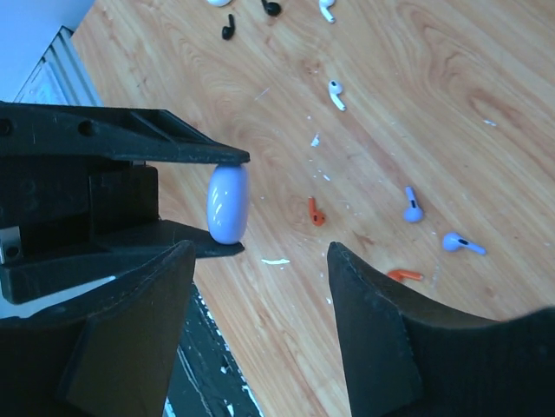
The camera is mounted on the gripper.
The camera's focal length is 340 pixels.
From where the picture was taken, pixel (275, 168) is about 0.38 m away.
The depth of pixel (259, 251) is 0.38 m.
Measured from the camera, the closer of pixel (147, 175) and pixel (216, 403) is pixel (147, 175).
Pixel (320, 22) is at a depth of 0.37 m.
The image puts pixel (313, 355) at a depth of 0.34 m.
Looking through the camera, pixel (287, 158) is about 0.38 m away.
The vector from pixel (259, 251) to pixel (275, 168) has a length of 0.09 m.
The Euclidean distance from pixel (313, 355) to pixel (147, 175) measures 0.24 m.
